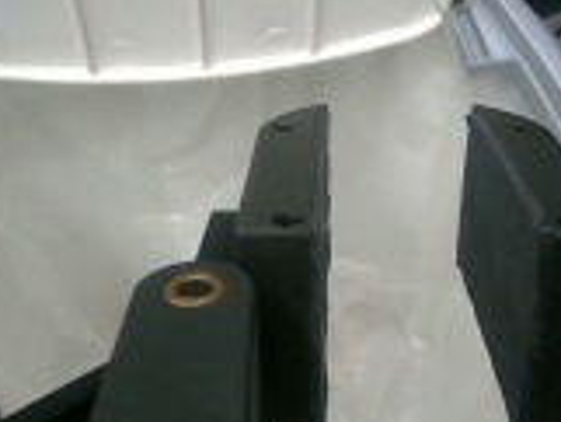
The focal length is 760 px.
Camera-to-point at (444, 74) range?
0.241 metres

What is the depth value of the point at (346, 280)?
0.333 metres

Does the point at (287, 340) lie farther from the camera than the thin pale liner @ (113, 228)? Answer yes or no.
no

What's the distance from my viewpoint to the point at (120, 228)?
0.319 metres

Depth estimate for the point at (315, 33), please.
0.218 metres

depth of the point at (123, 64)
0.220 metres

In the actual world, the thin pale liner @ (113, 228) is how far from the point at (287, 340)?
0.249 metres

